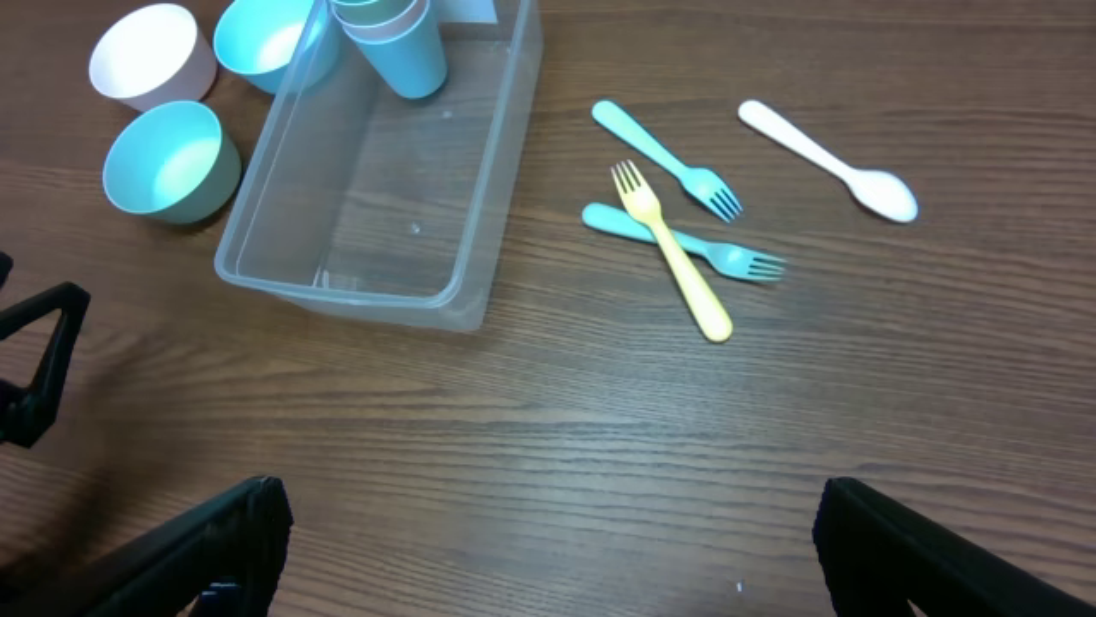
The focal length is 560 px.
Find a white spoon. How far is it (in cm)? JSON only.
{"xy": [881, 191], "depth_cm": 41.3}
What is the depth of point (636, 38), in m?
0.513
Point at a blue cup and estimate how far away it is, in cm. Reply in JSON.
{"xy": [173, 160], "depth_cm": 55.6}
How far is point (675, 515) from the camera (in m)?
0.374
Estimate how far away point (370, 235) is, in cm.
49.1
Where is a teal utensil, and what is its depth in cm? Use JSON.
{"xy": [697, 179], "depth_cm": 44.2}
